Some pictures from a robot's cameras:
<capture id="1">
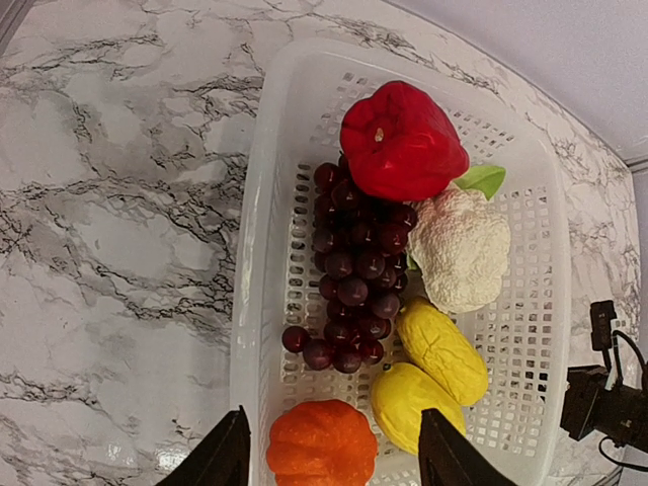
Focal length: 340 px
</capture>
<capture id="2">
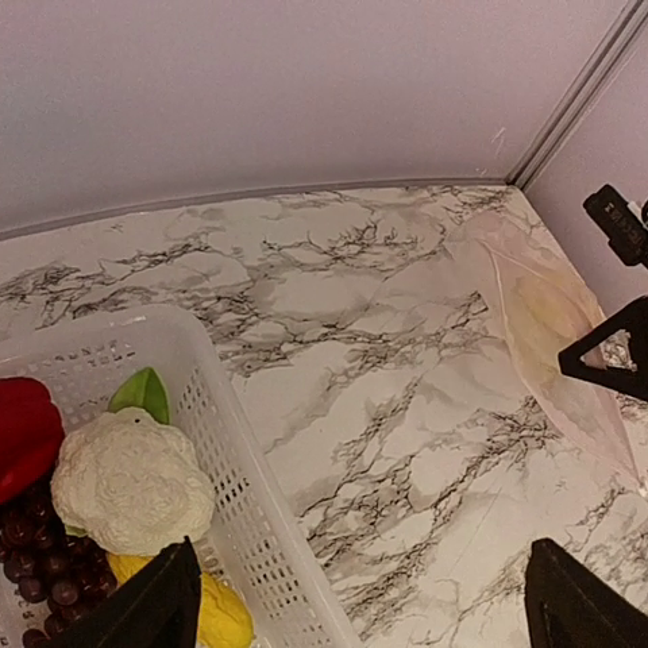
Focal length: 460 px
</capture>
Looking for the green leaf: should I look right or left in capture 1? right
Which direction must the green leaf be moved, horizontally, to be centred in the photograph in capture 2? right
